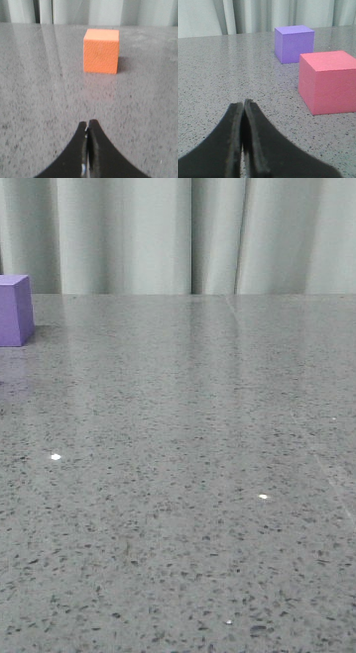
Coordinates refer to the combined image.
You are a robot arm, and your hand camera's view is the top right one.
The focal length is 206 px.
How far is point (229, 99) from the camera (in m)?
0.295
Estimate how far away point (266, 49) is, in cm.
49.3
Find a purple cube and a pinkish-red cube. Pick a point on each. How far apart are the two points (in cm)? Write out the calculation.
Purple cube: at (294, 44), depth ≈ 38.7 cm
Pinkish-red cube: at (331, 82), depth ≈ 23.4 cm
Difference across the image ≈ 6.2 cm
Depth difference = 38.7 - 23.4 = 15.3 cm
Total distance = √(difference across the image² + depth difference²) = √(6.2² + 15.3²) = 16.5 cm
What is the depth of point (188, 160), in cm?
6.4
